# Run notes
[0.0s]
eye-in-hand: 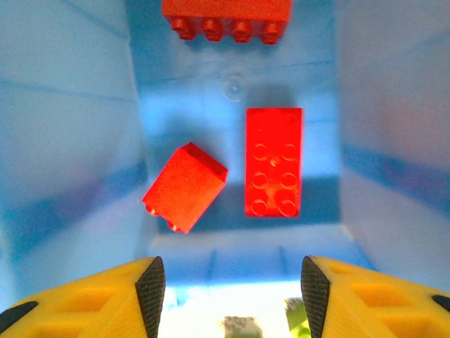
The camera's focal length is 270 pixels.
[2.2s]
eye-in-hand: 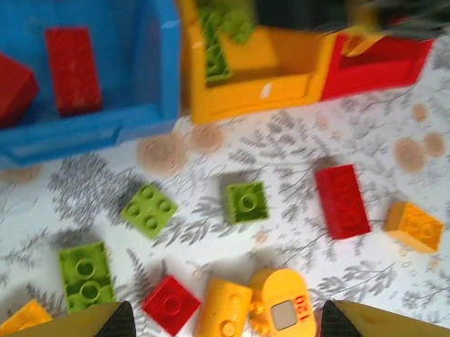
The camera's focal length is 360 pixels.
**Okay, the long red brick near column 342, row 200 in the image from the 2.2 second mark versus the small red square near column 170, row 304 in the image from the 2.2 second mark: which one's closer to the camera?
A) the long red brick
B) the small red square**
B

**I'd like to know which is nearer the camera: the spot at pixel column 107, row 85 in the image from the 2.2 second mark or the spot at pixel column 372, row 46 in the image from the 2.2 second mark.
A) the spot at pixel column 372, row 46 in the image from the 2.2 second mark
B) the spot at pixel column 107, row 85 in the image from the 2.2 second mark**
B

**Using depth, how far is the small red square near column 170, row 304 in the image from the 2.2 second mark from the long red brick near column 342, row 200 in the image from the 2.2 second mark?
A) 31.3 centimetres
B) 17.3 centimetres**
B

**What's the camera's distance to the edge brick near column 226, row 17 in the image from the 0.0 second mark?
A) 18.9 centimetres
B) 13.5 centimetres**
B

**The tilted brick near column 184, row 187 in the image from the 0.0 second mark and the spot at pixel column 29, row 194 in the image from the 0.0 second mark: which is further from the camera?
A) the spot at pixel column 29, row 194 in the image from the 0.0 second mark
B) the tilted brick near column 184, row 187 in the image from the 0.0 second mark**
B

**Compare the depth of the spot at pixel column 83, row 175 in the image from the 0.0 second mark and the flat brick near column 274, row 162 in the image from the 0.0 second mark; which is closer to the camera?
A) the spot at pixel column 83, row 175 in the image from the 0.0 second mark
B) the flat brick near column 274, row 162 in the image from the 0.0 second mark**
A

